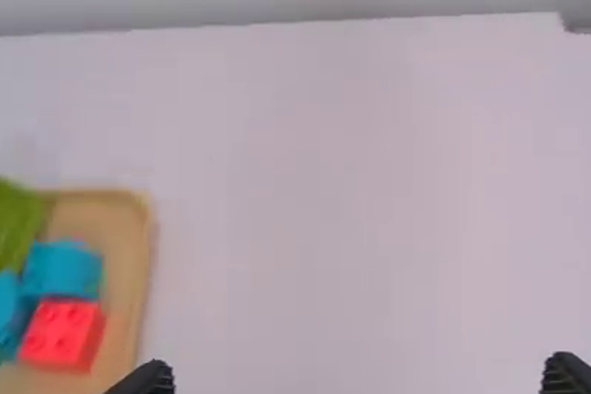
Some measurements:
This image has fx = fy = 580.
8.2 cm of clearance, enough for the red block @ column 65, row 334? Reply YES or NO. YES
